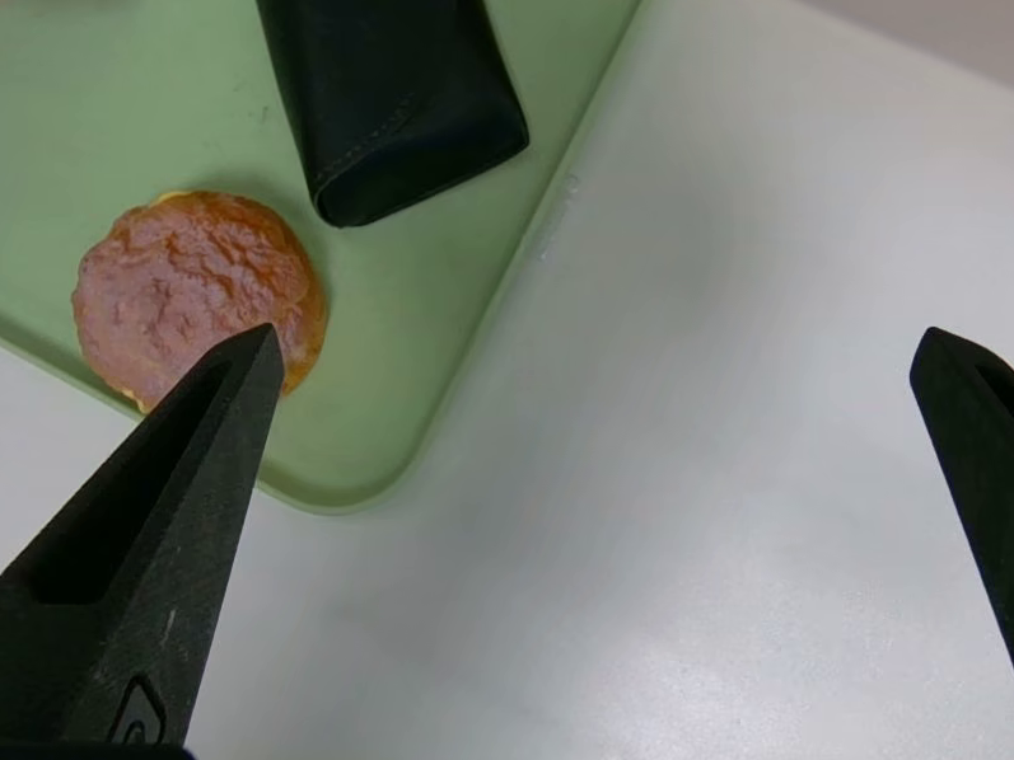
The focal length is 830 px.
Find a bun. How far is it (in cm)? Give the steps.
Pixel: (185, 284)
Opposite edges: (73, 314), (321, 281)
Apparent size = sqrt((321 - 73)^2 + (314 - 281)^2) = 250 px
True size ≈ 7.3 cm
Distance = focal length * true size / apparent size = 830 * 7.3 / 250 = 24.2 cm
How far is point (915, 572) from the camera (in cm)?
26.2
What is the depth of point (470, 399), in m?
0.281
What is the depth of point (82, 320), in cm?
24.4
